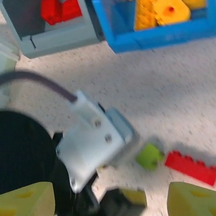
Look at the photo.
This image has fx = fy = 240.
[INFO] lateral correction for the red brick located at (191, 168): right
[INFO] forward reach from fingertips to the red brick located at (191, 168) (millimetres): 162
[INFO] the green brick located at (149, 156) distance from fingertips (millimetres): 237
